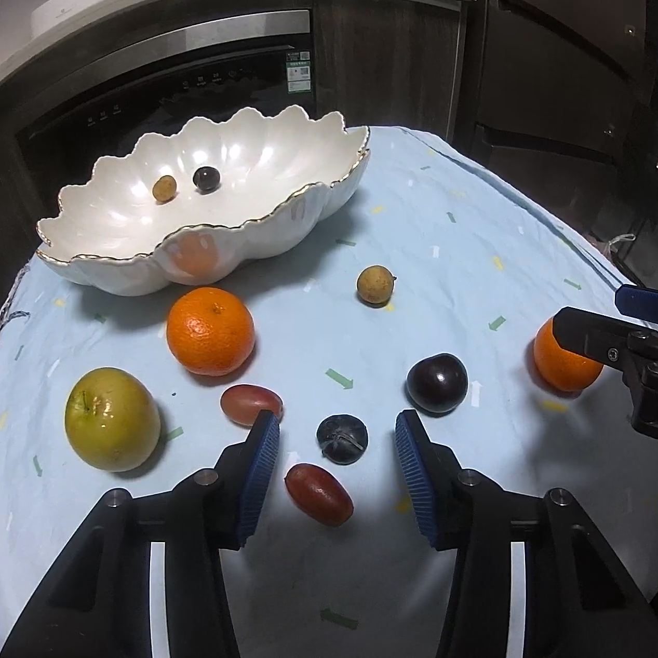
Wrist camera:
**How much is the width of the dark blueberry @ (341, 433)?**
0.8 inches

**How far from the camera would you say the green apple is?**
4.0 inches

**I'm wondering how far the dark blueberry @ (341, 433) is from the green apple @ (111, 415).**
3.8 inches

